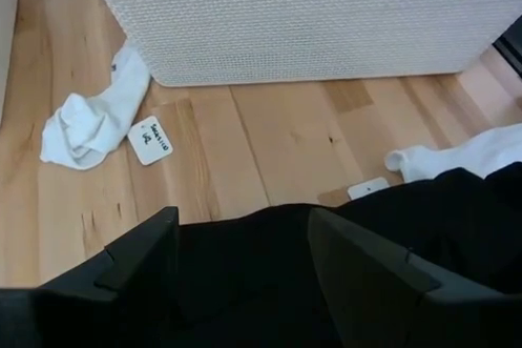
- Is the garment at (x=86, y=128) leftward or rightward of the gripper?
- left
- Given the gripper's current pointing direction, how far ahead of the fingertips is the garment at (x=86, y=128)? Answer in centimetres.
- 24.0 centimetres
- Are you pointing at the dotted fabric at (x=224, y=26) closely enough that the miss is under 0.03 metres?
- nope
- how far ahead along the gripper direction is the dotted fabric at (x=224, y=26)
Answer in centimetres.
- 21.7 centimetres
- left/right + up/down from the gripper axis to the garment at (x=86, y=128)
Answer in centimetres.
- left 14.1 centimetres and down 3.1 centimetres
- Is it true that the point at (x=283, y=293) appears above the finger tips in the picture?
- nope
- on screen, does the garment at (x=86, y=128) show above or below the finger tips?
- above
